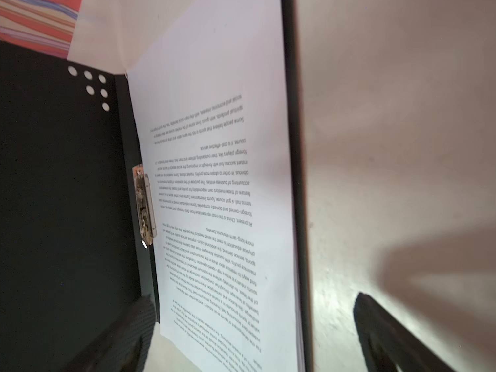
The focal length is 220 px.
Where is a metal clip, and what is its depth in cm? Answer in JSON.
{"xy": [142, 181], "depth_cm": 27.8}
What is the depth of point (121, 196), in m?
0.287
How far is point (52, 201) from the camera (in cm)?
22.4
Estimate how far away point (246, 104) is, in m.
0.144
